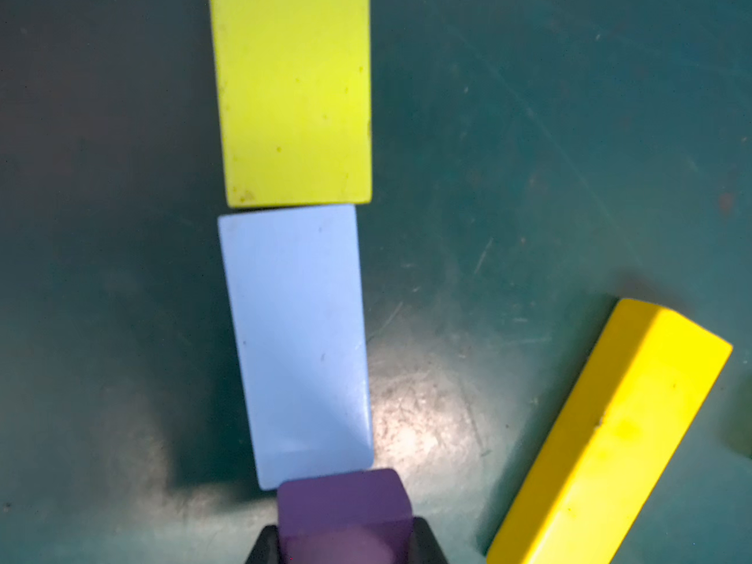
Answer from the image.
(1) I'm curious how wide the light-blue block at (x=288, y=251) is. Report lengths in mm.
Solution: My estimate is 28 millimetres.
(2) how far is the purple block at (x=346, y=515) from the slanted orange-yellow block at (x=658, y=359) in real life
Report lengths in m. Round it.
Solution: It's about 0.09 metres.
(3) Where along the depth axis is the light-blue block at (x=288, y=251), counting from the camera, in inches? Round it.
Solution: Around 3 inches.
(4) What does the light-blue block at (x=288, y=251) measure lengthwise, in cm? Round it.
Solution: Best guess, 6 centimetres.
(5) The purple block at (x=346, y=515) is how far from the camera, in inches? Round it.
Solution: Maybe 3 inches.
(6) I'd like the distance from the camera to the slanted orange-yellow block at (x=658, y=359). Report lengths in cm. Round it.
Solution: Estimated at 11 centimetres.
